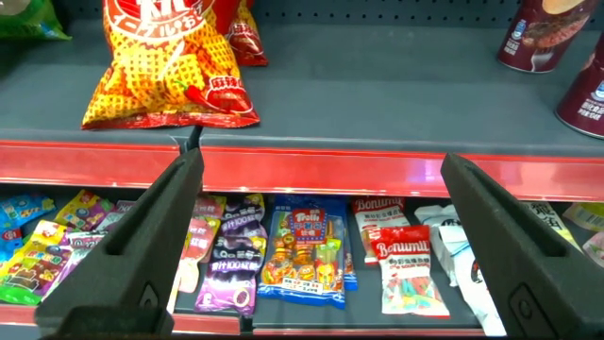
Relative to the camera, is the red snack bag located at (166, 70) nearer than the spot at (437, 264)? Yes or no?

Yes

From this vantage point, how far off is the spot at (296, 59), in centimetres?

~34.4cm

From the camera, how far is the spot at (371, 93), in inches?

~11.7in

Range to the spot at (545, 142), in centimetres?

~25.5cm

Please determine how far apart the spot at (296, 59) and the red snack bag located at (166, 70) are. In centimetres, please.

~16.2cm

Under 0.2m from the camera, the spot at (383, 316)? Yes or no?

No

